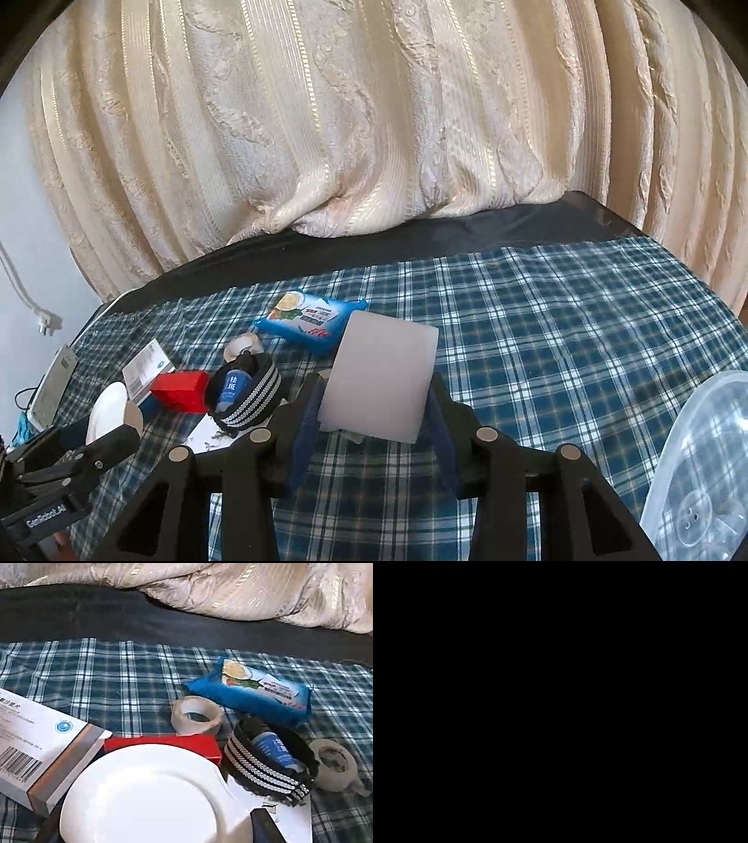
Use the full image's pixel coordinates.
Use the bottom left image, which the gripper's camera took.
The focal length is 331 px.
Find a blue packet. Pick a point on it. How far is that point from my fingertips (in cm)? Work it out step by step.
Where the fingertips would meet: at (158, 812), depth ≈ 13.1 cm
Blue packet: at (252, 690), depth ≈ 25.8 cm
Forward = object depth - fingertip depth = 25.8 - 13.1 = 12.7 cm
Right of the fingertips ≈ 7.6 cm
Down from the fingertips ≈ -6.3 cm
Total distance = sqrt(forward^2 + right^2 + down^2) = sqrt(12.7^2 + 7.6^2 + (-6.3)^2) = 16.1 cm
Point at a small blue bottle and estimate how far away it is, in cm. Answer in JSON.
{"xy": [275, 748], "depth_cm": 18.7}
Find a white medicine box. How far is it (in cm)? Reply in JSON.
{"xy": [24, 746], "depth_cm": 18.1}
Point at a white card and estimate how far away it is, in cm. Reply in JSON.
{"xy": [295, 827], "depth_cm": 16.9}
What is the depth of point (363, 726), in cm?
28.1
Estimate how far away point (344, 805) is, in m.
0.20
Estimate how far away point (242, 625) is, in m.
0.41
